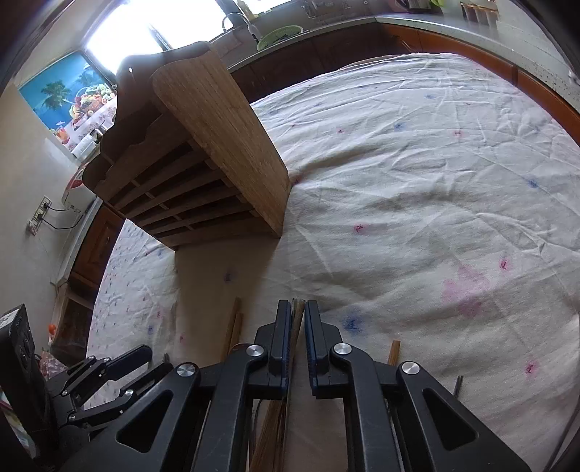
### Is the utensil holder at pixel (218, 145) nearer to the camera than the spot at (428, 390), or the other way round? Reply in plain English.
Looking at the spot at (428, 390) and the utensil holder at pixel (218, 145), the camera sits closer to the spot at (428, 390).

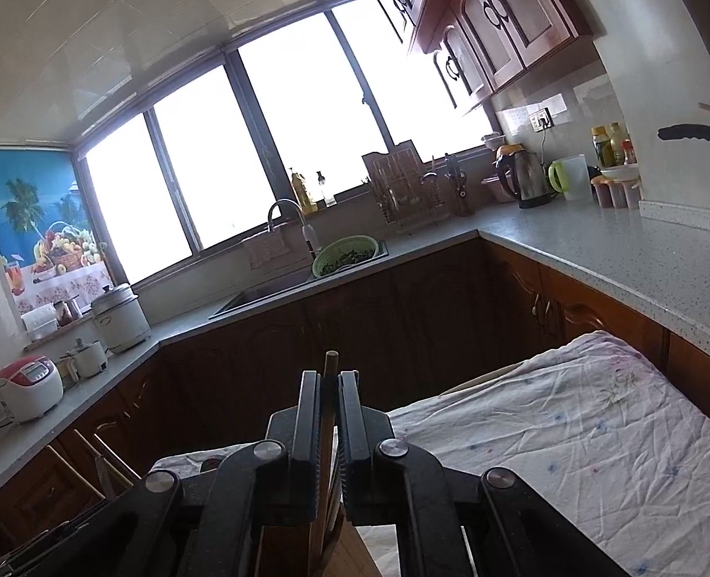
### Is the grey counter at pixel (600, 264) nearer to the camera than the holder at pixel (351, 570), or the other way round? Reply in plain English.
Looking at the holder at pixel (351, 570) and the grey counter at pixel (600, 264), the camera sits closer to the holder.

